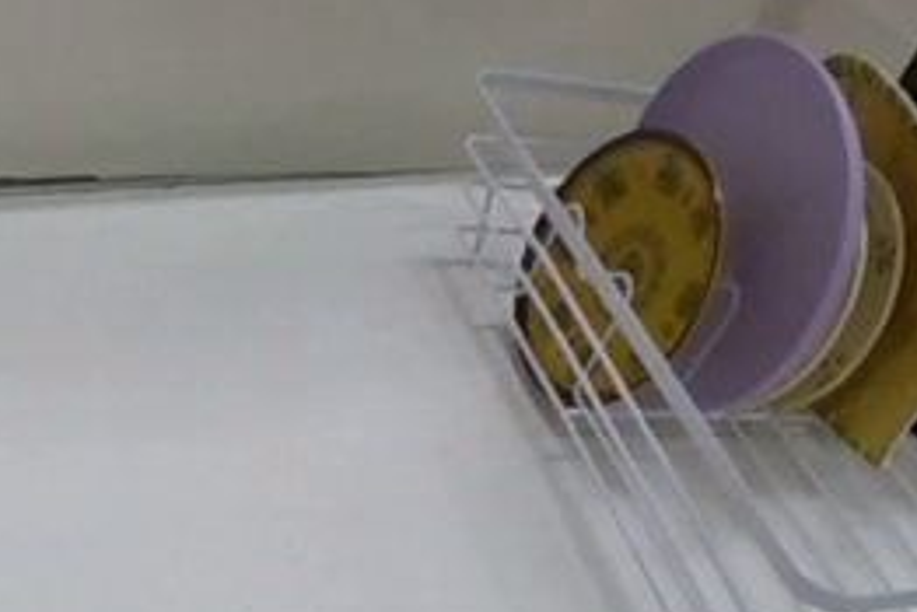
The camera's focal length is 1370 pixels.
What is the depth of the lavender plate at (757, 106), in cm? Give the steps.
Physical size ~ 18.4 cm
Edges: (736, 35), (790, 384)
Size in the image = sqrt((790 - 736)**2 + (384 - 35)**2) = 353 px
Depth = focal length * physical size / size in the image = 1370 * 18.4 / 353 = 71.4 cm
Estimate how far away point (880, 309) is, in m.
0.696
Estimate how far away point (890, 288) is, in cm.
69.1
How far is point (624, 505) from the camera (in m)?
0.697
